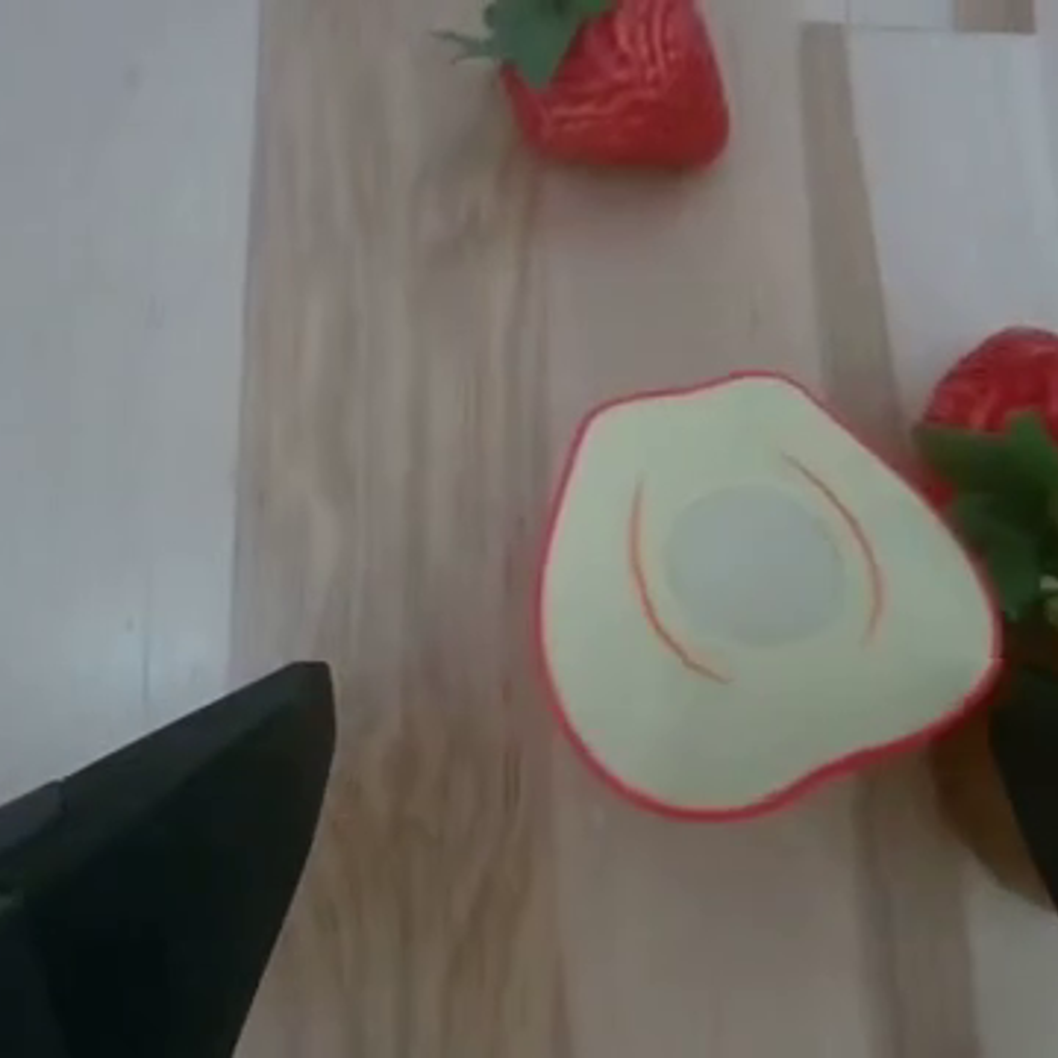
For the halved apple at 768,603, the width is 5.2 cm.
